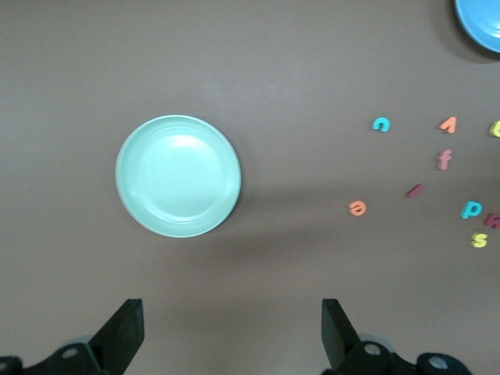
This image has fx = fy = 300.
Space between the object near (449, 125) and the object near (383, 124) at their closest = 8.1 centimetres
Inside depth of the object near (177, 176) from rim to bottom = 2.1 centimetres
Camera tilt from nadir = 9°
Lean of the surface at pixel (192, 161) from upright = 90°
